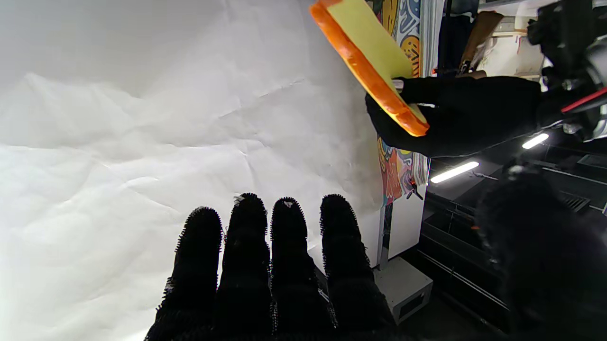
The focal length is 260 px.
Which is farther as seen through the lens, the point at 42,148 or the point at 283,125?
the point at 283,125

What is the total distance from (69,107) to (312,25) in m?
0.646

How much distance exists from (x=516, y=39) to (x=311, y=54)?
10.183ft

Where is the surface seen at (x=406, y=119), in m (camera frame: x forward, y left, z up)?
(0.203, -0.086, 0.042)

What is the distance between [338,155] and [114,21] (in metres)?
0.737

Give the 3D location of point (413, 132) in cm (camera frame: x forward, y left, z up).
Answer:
(21.3, -9.6, 3.3)

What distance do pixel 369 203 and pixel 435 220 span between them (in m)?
2.624

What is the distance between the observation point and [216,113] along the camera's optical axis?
0.684 metres

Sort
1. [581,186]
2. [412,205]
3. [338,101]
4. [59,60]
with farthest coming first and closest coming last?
[581,186]
[412,205]
[338,101]
[59,60]

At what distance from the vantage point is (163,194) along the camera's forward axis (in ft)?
2.188

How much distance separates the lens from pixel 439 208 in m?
3.502

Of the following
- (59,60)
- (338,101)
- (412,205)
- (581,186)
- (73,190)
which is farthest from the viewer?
(581,186)

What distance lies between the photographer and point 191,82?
2.080ft

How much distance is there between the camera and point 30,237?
0.544 m

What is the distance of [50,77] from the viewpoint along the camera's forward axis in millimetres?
495

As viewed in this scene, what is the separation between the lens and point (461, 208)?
339.0cm

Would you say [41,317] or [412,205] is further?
[412,205]

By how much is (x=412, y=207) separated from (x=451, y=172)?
223.2 cm

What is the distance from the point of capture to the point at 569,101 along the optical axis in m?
0.206

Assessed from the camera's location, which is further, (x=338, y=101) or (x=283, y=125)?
(x=338, y=101)

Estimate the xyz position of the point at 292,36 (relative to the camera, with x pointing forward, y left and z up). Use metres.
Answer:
(0.742, 0.013, 0.395)

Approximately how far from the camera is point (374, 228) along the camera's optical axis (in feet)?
7.602

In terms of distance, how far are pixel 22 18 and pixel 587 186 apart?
5692mm
